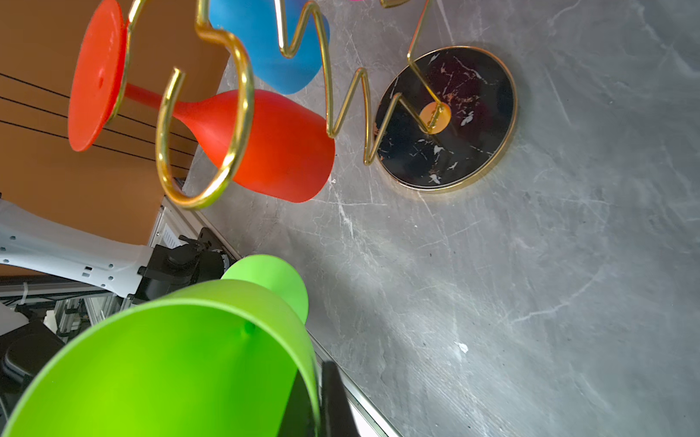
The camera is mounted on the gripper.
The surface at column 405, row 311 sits 36 centimeters from the camera.
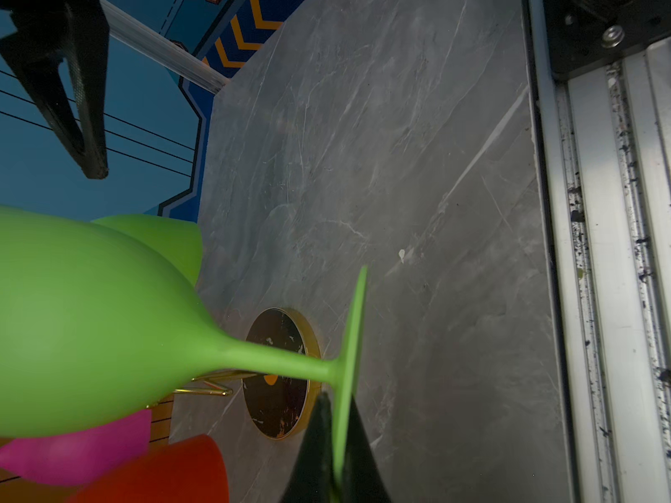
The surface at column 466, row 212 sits 26 centimeters from the camera.
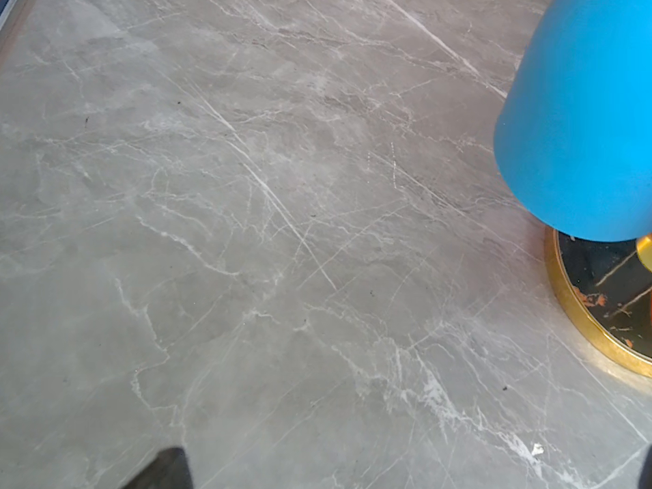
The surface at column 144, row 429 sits 30 centimeters from the camera.
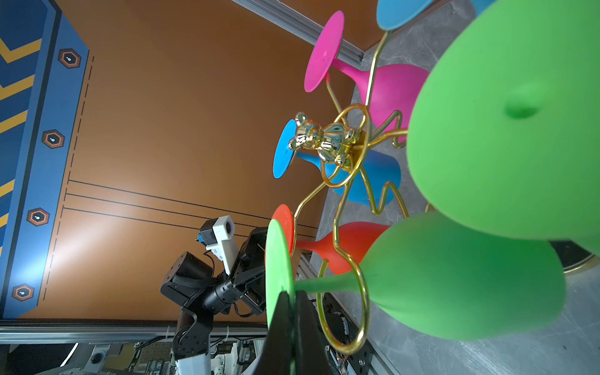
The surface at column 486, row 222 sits 6 centimeters from the camera.
